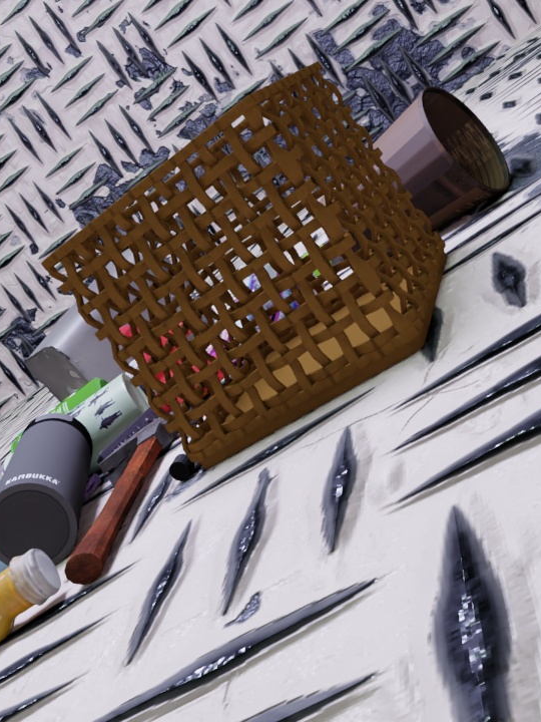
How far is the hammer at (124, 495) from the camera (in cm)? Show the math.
Edges: (165, 427), (72, 582)
True size across the line of sight ≈ 16.2 cm
Size in the image = √((165 - 72)² + (582 - 427)²) = 181 px
Focal length ≈ 920 px
Depth = focal length · true size / size in the image = 920 · 16.2 / 181 = 82.3 cm
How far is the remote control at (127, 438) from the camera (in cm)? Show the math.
Edges: (100, 470), (156, 415)
True size across the line of sight ≈ 8.6 cm
Size in the image = √((156 - 100)² + (470 - 415)²) = 78 px
Depth = focal length · true size / size in the image = 920 · 8.6 / 78 = 101.4 cm
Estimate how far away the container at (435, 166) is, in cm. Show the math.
Edges: (419, 94), (495, 198)
True size across the line of sight ≈ 13.9 cm
Size in the image = √((495 - 419)² + (198 - 94)²) = 129 px
Depth = focal length · true size / size in the image = 920 · 13.9 / 129 = 99.1 cm
